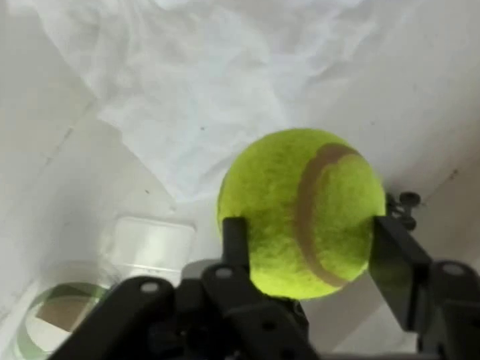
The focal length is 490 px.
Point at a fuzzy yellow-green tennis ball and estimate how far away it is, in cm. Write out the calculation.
Location: (301, 183)
Edge pixels: (262, 138), (346, 283)
Span in the image = √((346 − 262)² + (283 − 138)²) = 168 px
True span ≈ 5.8 cm
Distance = focal length × true span ÷ span in the image = 490 × 5.8 ÷ 168 = 16.9 cm
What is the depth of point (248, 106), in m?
0.290
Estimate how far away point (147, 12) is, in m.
0.255
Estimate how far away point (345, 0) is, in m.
0.272
